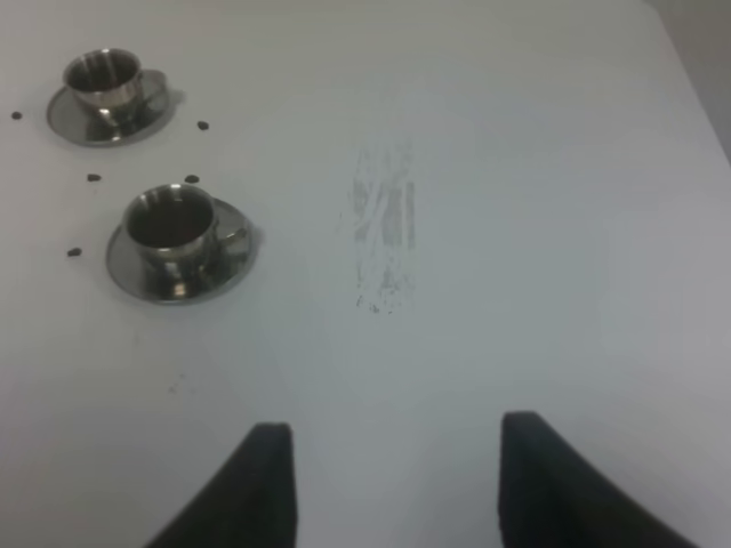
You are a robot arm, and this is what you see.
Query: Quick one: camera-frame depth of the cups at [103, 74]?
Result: roughly 53.0 cm
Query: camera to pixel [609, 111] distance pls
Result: roughly 57.0 cm
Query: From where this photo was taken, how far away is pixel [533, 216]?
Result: roughly 49.0 cm
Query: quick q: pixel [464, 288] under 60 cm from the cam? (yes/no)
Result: yes
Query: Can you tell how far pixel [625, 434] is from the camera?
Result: roughly 38.8 cm
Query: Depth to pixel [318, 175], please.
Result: roughly 50.9 cm
